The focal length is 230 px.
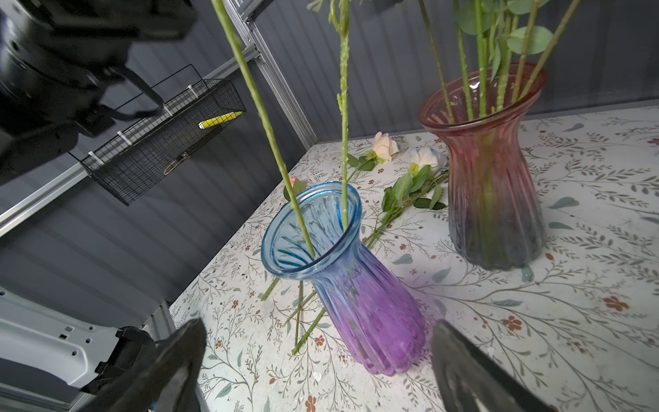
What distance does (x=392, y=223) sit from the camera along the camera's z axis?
0.451 metres

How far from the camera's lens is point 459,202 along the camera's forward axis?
0.274 metres

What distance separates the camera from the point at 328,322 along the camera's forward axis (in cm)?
37.6

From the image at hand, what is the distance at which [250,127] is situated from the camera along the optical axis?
81.9 centimetres

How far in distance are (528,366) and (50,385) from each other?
93.3cm

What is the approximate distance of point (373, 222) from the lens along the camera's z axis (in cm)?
47.9

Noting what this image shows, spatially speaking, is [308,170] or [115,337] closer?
[115,337]

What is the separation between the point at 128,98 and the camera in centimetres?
58.6

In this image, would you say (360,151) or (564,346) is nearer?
(564,346)

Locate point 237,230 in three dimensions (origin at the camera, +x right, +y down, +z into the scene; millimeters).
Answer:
(-261, 92, 759)

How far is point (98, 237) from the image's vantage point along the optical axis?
58.2 cm

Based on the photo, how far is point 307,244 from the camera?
0.221m

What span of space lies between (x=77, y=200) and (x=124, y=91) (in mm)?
274

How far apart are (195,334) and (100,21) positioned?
0.164 m

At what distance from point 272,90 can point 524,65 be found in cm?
80.1

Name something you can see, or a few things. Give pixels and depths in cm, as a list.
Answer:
- blue-and-purple vase (342, 272): 19.4 cm

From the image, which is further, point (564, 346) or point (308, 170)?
point (308, 170)

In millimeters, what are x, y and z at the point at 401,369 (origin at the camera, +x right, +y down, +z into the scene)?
(96, 179, 262)
